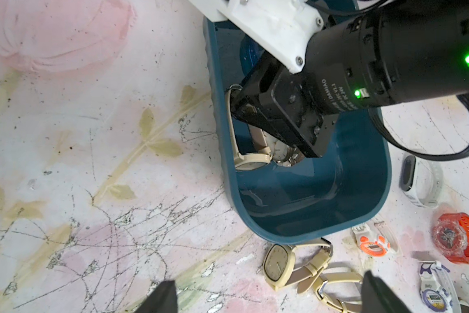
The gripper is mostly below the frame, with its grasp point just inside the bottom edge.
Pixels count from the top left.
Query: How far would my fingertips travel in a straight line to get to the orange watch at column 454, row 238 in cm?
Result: 34.7 centimeters.
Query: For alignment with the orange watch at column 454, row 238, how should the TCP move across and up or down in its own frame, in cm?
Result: 23.1 centimeters right, 17.3 centimeters down.
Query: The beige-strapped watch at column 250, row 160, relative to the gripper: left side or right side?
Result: Left.
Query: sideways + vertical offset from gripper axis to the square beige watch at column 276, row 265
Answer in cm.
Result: 0.5 centimeters right, 12.5 centimeters down.
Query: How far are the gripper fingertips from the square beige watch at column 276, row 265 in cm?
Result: 17.0 centimeters.
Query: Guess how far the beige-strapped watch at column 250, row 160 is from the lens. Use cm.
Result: 24.6 centimeters.
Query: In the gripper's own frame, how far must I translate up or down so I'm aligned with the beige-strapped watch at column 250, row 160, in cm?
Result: 3.9 centimeters down.
